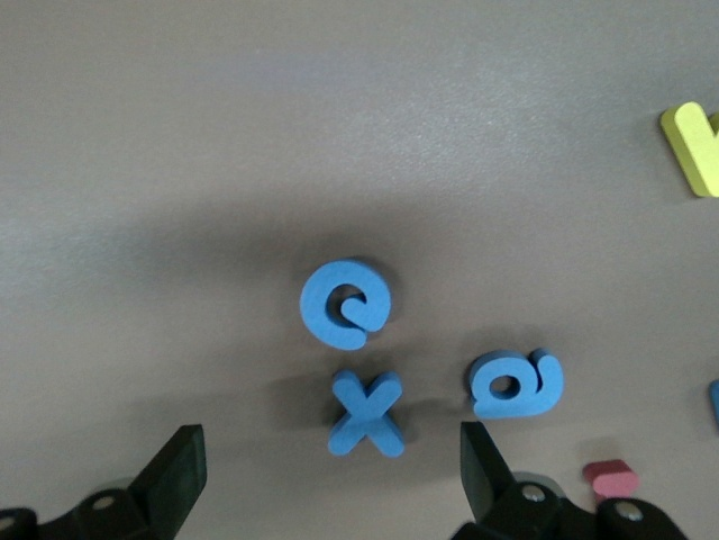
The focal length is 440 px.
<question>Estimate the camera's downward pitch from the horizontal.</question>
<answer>80°</answer>
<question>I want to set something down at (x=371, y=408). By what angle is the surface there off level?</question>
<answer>1°</answer>
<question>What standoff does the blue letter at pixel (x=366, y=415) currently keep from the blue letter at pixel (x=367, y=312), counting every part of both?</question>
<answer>0.01 m</answer>
